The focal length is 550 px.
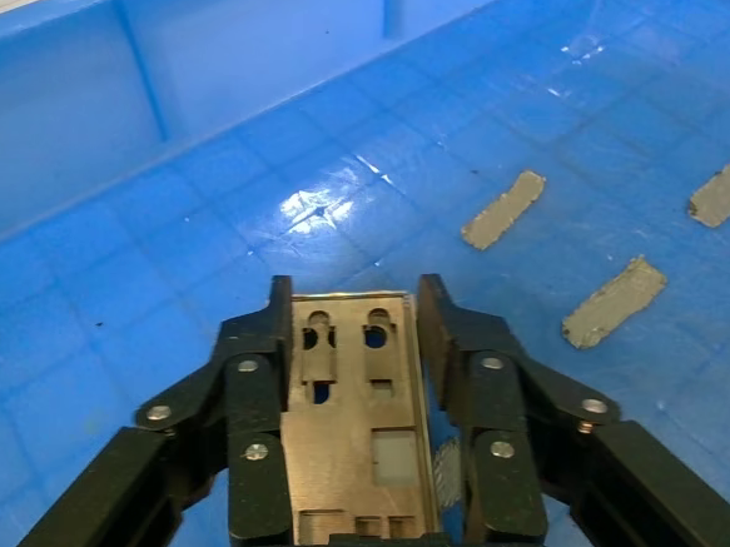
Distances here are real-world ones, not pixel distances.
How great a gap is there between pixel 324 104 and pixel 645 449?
20.2 cm

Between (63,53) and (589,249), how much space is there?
7.75 inches

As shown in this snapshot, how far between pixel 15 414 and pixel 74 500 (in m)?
0.10

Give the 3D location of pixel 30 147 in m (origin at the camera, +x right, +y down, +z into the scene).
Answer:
(-0.120, -0.046, 0.186)

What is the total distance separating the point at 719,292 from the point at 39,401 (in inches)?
9.07

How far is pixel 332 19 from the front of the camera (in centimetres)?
24.1

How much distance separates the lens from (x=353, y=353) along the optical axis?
16.2 centimetres

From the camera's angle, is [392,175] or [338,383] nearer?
[338,383]

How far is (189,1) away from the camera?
19.3 cm

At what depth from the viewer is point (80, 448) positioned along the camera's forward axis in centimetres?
15.6

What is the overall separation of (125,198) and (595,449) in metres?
0.19

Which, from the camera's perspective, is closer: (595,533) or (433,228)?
(595,533)

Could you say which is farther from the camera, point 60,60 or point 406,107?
point 406,107

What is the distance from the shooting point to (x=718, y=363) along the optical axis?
0.594ft

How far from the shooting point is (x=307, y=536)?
136 millimetres

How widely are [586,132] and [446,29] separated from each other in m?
0.10

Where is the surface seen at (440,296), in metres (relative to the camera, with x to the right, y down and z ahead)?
(0.020, 0.006, 0.151)

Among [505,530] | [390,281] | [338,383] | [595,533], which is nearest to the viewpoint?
[505,530]

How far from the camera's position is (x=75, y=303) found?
18.6cm

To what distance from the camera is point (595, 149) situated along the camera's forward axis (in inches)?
9.44

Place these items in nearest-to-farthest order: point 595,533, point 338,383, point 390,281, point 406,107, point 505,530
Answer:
1. point 505,530
2. point 595,533
3. point 338,383
4. point 390,281
5. point 406,107

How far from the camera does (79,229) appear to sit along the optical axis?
0.20 metres

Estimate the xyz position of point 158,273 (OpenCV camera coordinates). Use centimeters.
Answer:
(-7.6, 0.0, 19.4)
